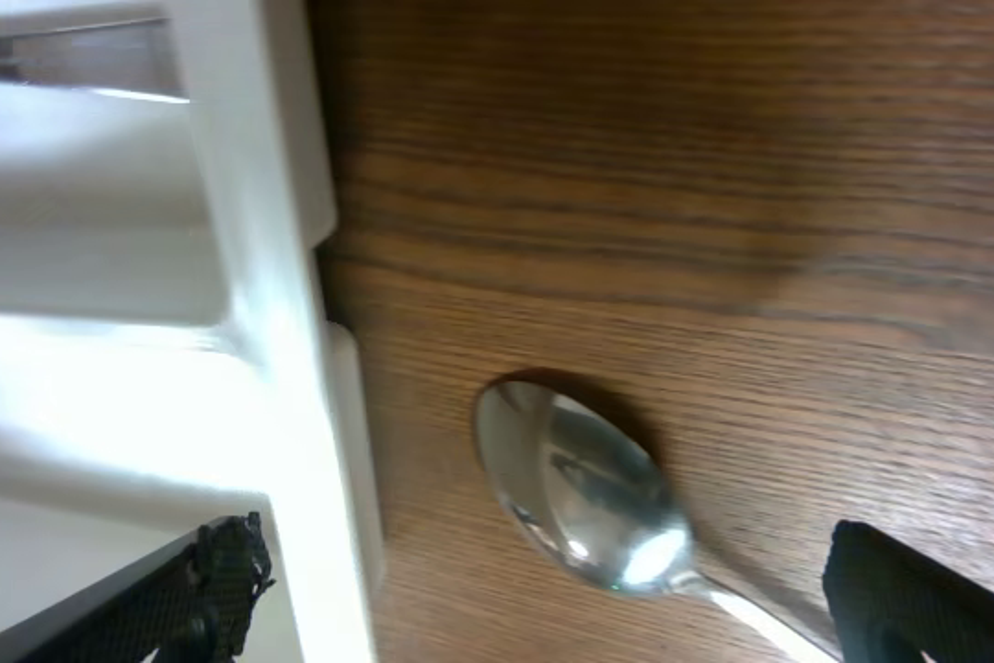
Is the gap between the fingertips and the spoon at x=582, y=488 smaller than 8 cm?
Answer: Yes
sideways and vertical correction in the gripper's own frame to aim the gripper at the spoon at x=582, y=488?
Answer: Right by 1.1 cm, then down by 2.7 cm
